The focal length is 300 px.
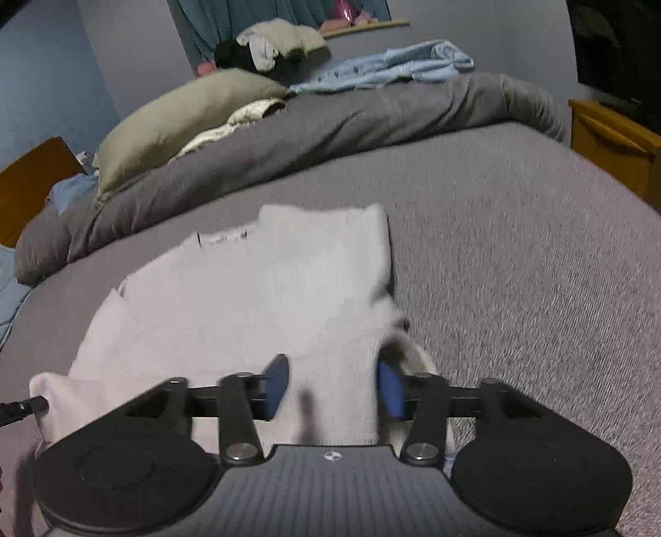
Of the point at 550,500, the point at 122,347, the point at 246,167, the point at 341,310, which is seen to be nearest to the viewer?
the point at 550,500

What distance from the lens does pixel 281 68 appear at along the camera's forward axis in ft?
6.68

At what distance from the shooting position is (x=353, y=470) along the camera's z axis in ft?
0.17

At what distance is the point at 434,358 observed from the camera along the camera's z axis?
23.5 cm

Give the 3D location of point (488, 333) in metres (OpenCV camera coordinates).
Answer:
(0.131, 0.036, 0.235)

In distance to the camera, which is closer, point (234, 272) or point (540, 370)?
point (540, 370)

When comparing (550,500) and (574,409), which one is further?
(574,409)

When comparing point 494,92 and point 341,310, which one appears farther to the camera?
point 494,92

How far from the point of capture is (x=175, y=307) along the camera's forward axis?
1.327 feet

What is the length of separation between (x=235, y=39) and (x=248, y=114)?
1879mm

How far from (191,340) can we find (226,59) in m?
2.57

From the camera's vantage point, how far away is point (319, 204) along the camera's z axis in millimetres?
503

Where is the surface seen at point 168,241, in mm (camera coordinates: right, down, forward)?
(-363, -107, 614)

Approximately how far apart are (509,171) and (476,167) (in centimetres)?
5.9

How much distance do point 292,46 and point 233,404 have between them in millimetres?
2558

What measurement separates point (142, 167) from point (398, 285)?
92.7 cm

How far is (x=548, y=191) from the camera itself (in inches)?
13.61

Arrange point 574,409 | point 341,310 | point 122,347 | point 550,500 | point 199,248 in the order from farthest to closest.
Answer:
1. point 199,248
2. point 122,347
3. point 341,310
4. point 574,409
5. point 550,500

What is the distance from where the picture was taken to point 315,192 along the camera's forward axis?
542 mm

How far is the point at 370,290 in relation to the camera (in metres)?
0.30

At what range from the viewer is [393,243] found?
14.27 inches

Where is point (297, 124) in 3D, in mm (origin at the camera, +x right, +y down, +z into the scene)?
(-83, -392, 656)

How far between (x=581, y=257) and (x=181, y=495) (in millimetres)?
366
